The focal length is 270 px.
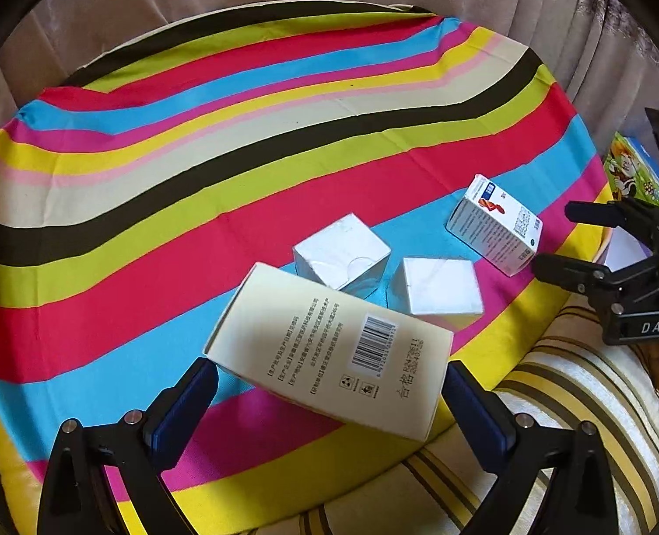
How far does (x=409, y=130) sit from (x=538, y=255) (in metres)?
0.220

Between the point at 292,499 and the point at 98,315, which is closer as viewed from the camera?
the point at 292,499

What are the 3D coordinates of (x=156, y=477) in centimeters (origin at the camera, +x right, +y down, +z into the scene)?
(-4.1, 4.9, 3.9)

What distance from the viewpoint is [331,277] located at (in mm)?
126

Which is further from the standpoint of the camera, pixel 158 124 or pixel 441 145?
pixel 158 124

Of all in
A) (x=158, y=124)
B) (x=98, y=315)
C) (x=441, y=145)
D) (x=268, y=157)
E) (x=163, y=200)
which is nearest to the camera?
(x=98, y=315)

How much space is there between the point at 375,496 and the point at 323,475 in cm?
3.1

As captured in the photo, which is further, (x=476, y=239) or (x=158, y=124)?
(x=158, y=124)

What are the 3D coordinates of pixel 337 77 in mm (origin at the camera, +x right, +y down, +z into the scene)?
(13, -315, 365)

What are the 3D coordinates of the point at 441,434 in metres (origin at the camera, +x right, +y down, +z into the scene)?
(0.067, 0.098, 0.127)

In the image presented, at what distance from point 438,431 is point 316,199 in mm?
188

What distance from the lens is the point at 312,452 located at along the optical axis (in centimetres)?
12.1

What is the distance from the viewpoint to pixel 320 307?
111 mm

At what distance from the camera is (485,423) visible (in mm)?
64

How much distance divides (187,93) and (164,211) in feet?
0.908

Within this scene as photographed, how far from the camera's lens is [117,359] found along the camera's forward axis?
0.138 meters

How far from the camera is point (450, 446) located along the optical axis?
4.46 inches

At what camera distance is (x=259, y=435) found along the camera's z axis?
12.4cm

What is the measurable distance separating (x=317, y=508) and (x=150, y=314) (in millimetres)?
165

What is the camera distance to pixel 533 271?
0.130 m

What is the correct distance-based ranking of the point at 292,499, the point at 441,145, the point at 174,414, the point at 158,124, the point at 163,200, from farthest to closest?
the point at 158,124 > the point at 441,145 > the point at 163,200 > the point at 292,499 > the point at 174,414

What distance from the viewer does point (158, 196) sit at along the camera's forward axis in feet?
0.703

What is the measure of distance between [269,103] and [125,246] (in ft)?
0.840
